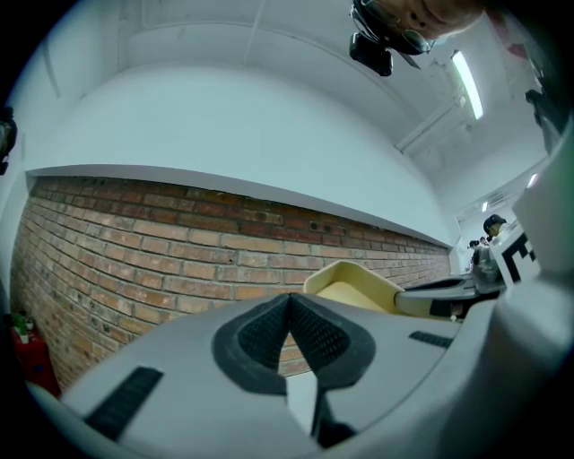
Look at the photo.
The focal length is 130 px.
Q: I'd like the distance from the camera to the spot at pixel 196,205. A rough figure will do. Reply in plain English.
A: 449 mm or so.
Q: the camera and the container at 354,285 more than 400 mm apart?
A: no
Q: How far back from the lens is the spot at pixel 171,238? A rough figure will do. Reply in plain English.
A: It's 381 mm away.
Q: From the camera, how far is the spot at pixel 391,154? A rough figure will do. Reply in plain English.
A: About 1139 mm from the camera.
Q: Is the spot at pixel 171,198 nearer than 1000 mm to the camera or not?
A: yes
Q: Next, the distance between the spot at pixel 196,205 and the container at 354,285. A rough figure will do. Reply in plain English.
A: It's about 543 mm.
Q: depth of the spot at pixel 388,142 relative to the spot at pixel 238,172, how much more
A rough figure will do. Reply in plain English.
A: I'd say 919 mm.
